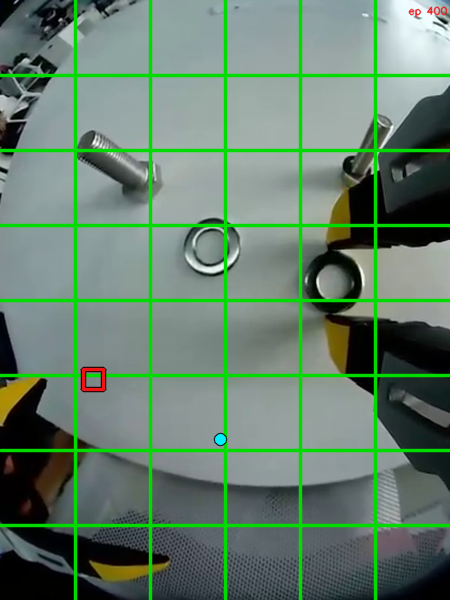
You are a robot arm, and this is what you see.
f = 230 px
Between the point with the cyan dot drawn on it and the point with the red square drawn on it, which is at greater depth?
the point with the red square drawn on it

